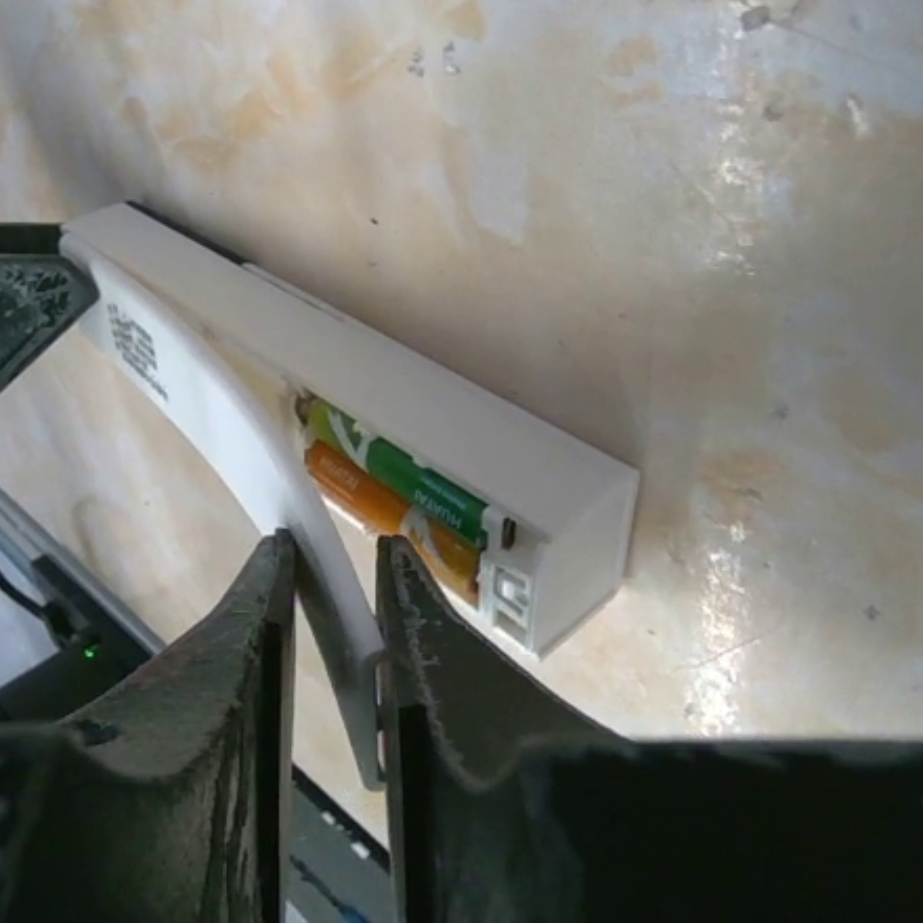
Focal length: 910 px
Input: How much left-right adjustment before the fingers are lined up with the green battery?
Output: Right: 1.3 cm
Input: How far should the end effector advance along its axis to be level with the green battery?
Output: 0.6 cm
